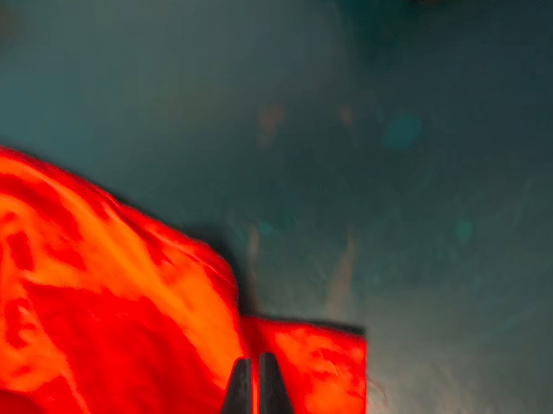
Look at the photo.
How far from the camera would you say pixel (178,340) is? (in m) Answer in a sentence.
From the viewpoint of this photo, pixel (178,340) is 0.178 m away.
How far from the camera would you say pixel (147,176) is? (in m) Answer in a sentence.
From the viewpoint of this photo, pixel (147,176) is 0.189 m away.
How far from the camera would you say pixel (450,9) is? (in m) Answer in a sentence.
From the viewpoint of this photo, pixel (450,9) is 0.164 m away.
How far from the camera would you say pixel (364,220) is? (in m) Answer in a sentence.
From the viewpoint of this photo, pixel (364,220) is 0.168 m away.
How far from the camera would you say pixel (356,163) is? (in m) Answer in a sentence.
From the viewpoint of this photo, pixel (356,163) is 0.170 m away.
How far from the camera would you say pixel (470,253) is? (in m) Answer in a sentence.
From the viewpoint of this photo, pixel (470,253) is 0.160 m away.
